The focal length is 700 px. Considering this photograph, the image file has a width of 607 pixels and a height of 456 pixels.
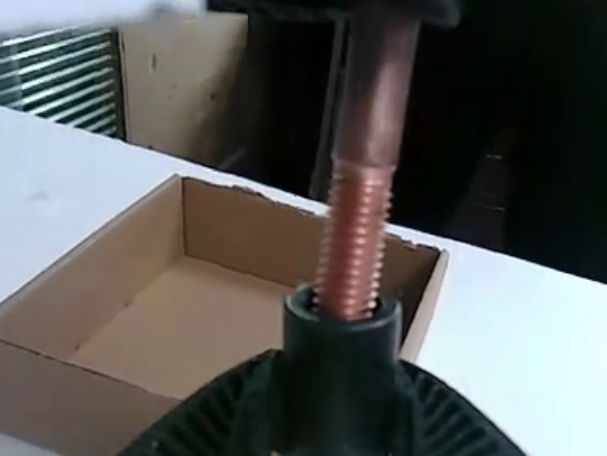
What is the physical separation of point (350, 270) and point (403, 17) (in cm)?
4.2

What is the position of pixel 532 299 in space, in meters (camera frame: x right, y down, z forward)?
(0.141, 0.043, 0.421)

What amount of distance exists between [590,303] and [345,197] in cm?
35.4

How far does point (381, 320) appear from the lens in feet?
0.395

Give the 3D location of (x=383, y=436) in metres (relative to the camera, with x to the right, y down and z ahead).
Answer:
(0.015, 0.039, 0.127)

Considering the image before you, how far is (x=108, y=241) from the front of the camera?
13.40 inches

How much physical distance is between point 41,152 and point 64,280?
22.8cm

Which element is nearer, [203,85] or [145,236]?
[145,236]

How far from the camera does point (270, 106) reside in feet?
5.973

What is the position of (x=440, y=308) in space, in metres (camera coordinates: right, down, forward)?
(0.079, 0.046, 0.398)

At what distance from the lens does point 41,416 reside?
10.89 inches

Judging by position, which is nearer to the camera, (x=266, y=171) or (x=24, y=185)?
(x=24, y=185)

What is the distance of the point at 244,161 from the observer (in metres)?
1.774

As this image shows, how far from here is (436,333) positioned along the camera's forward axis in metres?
0.376

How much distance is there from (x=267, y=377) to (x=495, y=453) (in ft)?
0.139

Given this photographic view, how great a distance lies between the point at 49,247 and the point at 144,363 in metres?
0.115

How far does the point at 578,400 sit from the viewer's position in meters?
0.342

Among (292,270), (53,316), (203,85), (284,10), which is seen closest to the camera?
(284,10)

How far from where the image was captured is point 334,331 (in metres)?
0.118

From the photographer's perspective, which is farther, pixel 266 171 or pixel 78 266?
pixel 266 171

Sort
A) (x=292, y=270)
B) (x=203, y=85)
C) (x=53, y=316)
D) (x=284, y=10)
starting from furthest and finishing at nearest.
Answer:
(x=203, y=85), (x=292, y=270), (x=53, y=316), (x=284, y=10)

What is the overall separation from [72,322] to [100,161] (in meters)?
0.210

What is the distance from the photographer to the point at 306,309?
0.126 m
